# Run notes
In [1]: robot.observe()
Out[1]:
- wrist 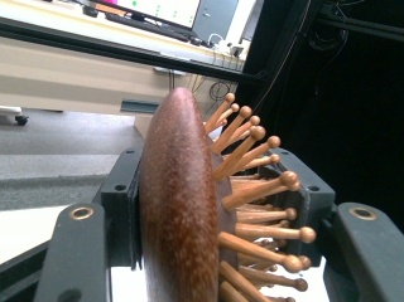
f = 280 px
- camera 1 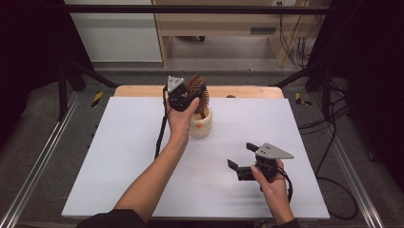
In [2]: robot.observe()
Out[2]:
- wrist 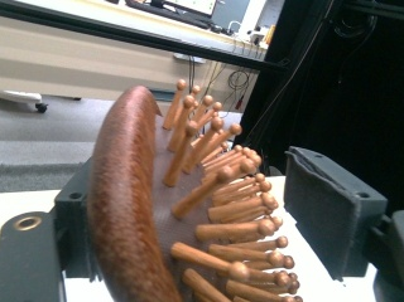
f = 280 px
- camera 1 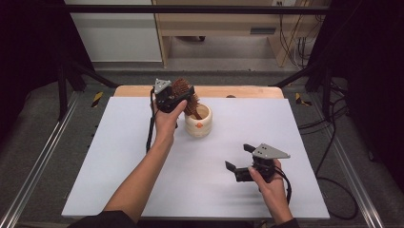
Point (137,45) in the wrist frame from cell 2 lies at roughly 1.21 m from the camera.
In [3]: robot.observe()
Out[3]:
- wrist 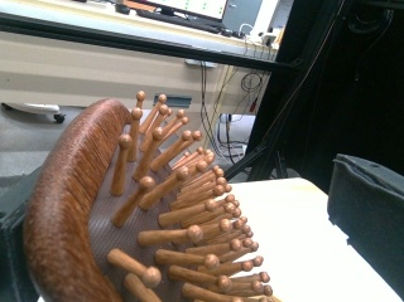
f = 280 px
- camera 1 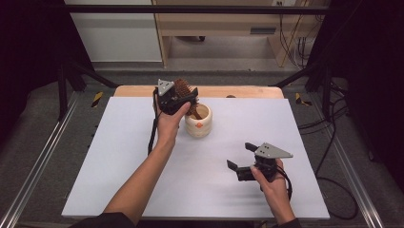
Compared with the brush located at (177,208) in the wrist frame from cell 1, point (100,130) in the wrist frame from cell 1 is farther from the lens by 1.77 m.
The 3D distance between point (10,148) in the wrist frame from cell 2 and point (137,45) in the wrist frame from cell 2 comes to 0.79 m.
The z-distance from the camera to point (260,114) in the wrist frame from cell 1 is 1.34 m.
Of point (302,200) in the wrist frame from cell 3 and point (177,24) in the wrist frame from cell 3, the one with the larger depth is point (177,24) in the wrist frame from cell 3.
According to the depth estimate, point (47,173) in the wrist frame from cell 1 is 1.29 m from the camera.
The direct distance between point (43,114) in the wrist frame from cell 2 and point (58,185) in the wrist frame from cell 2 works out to 0.66 m.
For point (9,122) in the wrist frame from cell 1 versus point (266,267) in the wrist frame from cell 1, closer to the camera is point (266,267) in the wrist frame from cell 1.
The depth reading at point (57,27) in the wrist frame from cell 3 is 0.76 m.
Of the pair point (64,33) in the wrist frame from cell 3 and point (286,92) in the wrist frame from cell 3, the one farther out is point (286,92) in the wrist frame from cell 3.
